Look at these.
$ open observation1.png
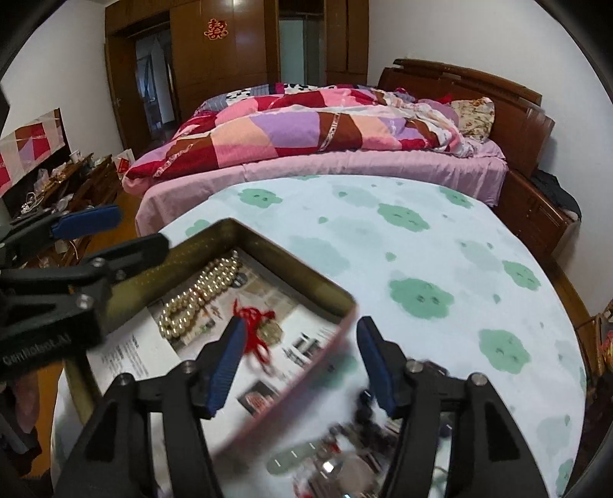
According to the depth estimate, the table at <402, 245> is 239 millimeters from the camera.
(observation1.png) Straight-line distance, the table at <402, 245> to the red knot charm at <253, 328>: 176 millimeters.
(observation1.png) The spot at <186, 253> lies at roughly 192 millimeters from the camera.
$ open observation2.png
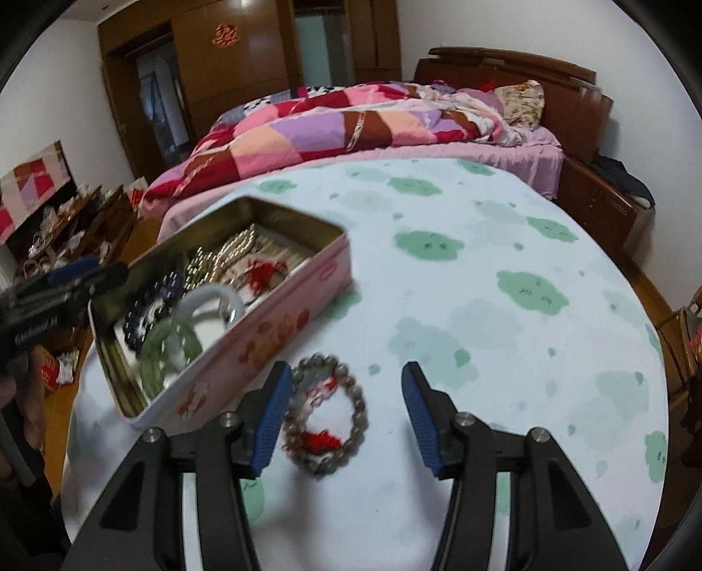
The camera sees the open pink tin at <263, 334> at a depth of 157 millimeters.
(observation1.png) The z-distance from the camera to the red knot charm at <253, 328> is 172 millimeters.
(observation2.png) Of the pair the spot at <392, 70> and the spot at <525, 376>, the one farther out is the spot at <392, 70>.
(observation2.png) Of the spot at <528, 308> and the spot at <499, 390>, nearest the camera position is the spot at <499, 390>.
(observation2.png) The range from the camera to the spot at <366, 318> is 193 millimeters.
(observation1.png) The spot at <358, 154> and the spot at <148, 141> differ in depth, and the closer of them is the spot at <358, 154>.
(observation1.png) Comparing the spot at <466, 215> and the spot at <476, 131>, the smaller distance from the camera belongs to the spot at <466, 215>.
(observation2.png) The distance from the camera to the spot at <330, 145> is 792 millimeters.
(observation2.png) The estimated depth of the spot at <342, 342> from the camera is 181 millimeters.
